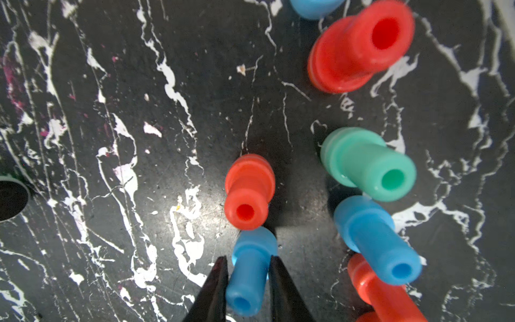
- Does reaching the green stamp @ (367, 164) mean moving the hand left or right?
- Right.
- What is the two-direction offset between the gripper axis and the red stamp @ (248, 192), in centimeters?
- Left 0 centimeters / up 5 centimeters.
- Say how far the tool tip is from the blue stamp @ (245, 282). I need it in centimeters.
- 2 centimeters.
